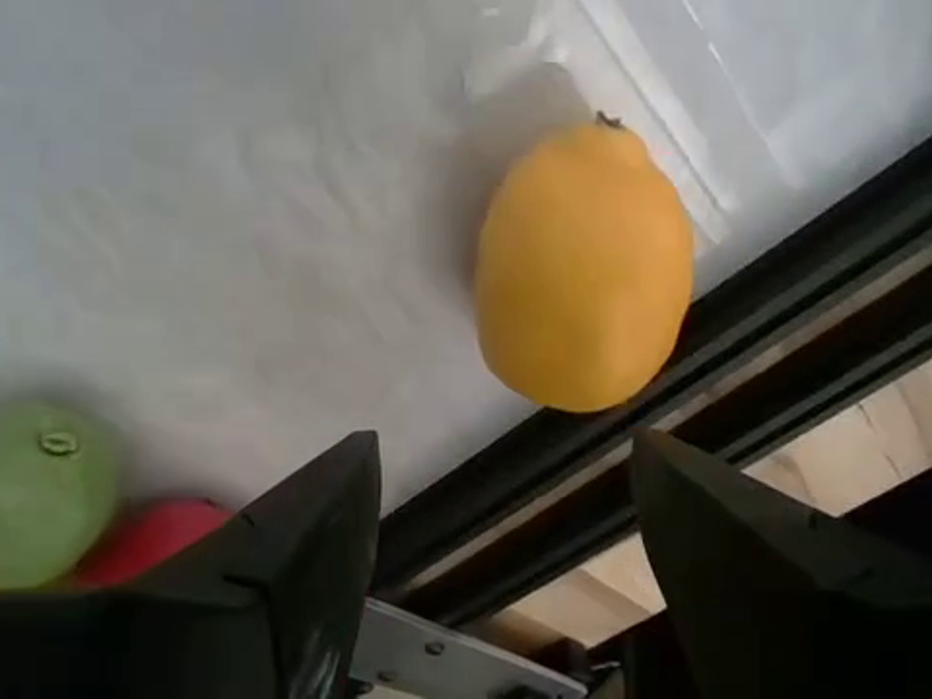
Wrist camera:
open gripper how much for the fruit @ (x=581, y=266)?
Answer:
roughly 2.1 in
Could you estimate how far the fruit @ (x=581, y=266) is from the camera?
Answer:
Close to 5.6 in.
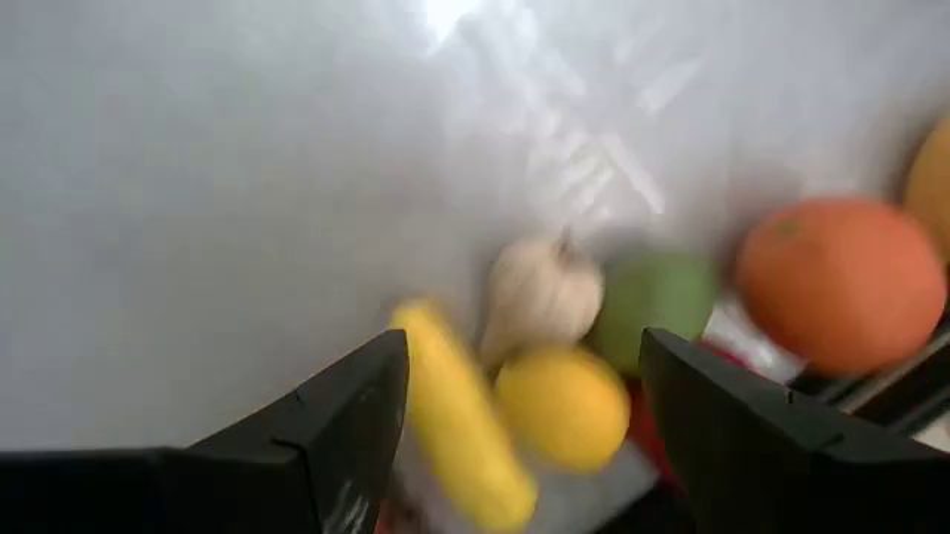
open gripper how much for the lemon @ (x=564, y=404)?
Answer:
roughly 2.4 in
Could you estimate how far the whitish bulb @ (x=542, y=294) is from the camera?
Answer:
Close to 7.6 in.
